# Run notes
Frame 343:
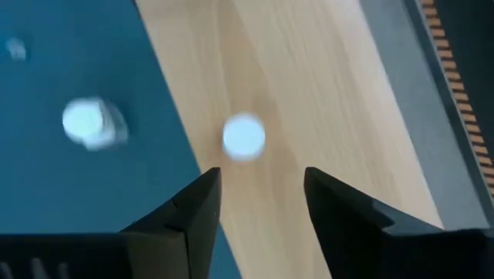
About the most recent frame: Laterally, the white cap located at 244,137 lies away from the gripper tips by 12 mm to the left.
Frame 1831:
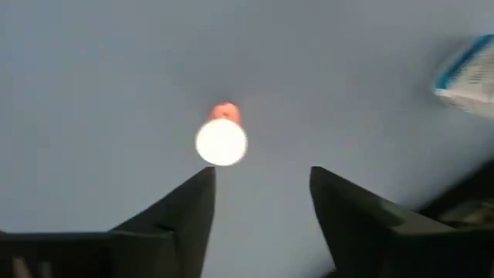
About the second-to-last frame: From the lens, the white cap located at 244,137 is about 210 mm away.
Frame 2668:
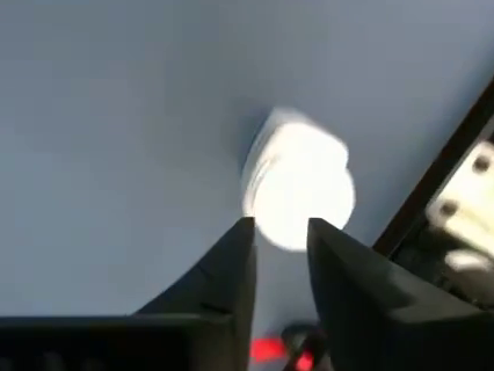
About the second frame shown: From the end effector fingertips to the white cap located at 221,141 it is 43 mm.
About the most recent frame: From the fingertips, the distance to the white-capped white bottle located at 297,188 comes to 34 mm.
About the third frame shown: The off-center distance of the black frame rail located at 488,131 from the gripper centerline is 122 mm to the right.
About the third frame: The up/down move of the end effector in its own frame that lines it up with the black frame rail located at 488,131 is 4 mm up.
